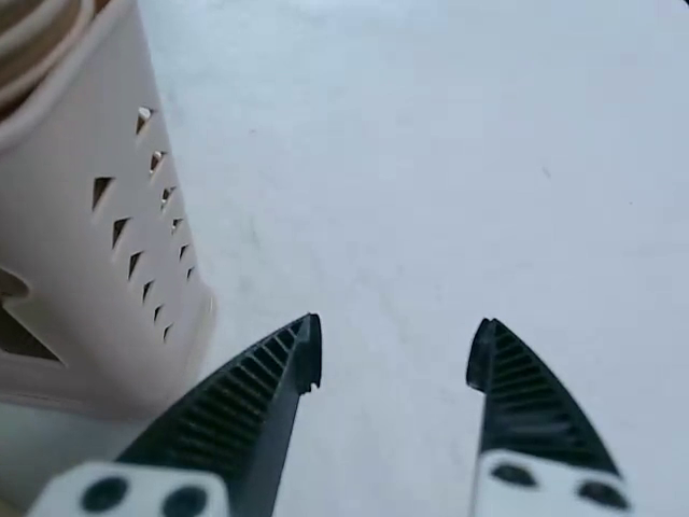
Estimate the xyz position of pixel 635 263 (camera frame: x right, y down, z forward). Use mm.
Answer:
(164, 7, 271)

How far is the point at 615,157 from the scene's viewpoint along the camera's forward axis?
31.6cm

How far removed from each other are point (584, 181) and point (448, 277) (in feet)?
0.392

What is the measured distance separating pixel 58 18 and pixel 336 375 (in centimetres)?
17.3

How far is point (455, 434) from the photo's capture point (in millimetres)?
210

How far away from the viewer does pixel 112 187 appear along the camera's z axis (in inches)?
4.75

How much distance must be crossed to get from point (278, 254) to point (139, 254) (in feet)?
0.375

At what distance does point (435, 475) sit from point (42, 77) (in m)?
0.191

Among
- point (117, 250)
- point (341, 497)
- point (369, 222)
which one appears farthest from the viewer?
point (369, 222)

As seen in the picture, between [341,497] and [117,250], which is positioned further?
[341,497]

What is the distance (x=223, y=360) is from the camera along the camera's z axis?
22.1cm

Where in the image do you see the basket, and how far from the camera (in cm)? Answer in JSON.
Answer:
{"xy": [98, 215], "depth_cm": 11.6}

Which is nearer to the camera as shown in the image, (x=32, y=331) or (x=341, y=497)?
(x=32, y=331)

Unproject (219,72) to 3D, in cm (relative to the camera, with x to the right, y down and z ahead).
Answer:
(-8.2, -12.2, 33.6)

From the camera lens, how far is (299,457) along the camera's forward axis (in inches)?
7.95

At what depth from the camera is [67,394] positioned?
18.9 cm

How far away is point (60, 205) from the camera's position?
0.102 m

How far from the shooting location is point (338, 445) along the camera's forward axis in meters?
0.205
